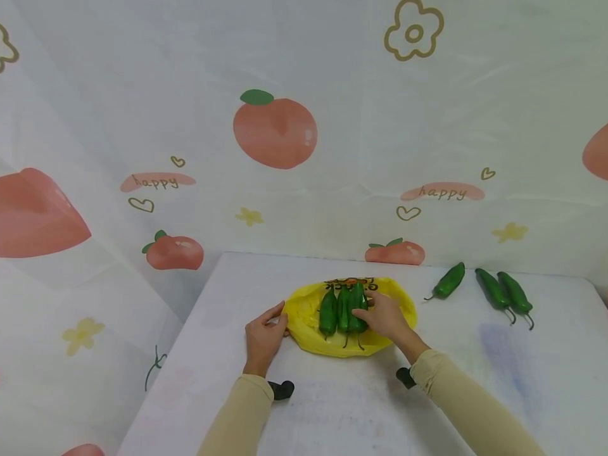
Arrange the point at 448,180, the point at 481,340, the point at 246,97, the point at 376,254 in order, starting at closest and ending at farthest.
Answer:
the point at 246,97
the point at 448,180
the point at 481,340
the point at 376,254

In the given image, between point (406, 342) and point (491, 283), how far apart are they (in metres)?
0.333

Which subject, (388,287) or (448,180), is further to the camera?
(388,287)

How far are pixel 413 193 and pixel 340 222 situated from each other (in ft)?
0.632

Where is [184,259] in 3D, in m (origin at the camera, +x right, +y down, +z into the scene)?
(-0.325, 0.096, 0.842)

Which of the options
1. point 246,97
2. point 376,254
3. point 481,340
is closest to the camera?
point 246,97

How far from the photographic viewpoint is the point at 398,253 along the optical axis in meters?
0.753

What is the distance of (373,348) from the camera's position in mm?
596

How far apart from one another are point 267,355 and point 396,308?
279 millimetres

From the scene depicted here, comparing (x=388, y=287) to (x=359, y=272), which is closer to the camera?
(x=388, y=287)

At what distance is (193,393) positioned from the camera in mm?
615

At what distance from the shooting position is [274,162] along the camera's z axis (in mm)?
597

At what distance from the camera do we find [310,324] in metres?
0.670

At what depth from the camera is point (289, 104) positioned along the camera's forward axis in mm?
502

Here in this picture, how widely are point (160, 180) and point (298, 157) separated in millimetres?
310

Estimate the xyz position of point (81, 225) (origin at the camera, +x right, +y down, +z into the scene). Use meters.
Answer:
(-0.347, -0.004, 0.499)

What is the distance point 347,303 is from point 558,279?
0.548m

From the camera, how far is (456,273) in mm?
719

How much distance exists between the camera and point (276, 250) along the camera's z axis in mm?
851

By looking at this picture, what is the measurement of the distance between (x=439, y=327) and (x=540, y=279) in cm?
31.9

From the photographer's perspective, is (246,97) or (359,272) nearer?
(246,97)

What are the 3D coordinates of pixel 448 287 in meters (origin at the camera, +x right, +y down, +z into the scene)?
(0.354, 0.160, 0.693)

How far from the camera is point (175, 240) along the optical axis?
0.809 m
